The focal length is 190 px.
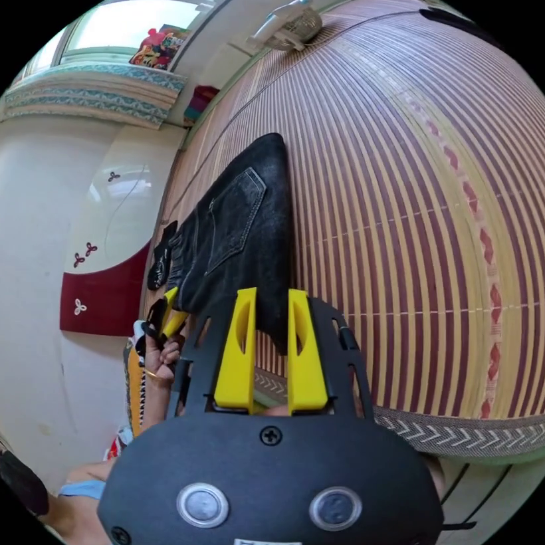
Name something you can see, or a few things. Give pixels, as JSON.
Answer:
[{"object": "jeans", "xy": [238, 233]}]

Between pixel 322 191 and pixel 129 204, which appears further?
pixel 129 204

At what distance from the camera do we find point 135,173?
5.180 feet

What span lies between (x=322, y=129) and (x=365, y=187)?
0.171m

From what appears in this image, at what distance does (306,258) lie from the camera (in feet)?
0.885

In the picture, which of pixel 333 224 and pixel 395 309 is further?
pixel 333 224

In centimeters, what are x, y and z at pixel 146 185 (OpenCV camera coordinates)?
(-133.5, -97.0, 162.9)

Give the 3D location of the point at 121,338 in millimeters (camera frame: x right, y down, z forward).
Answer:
(-1284, 520, 1196)

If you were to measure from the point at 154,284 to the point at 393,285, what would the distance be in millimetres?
1428

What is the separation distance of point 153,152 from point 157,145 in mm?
143

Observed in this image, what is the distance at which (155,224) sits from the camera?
1.600 m

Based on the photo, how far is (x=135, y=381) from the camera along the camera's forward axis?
781mm

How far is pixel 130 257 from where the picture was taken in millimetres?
1411

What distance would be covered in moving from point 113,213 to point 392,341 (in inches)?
85.90

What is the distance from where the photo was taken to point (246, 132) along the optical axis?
0.536 metres

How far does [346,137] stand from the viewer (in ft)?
0.796

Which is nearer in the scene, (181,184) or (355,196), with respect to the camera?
(355,196)

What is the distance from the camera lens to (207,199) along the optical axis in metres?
0.469
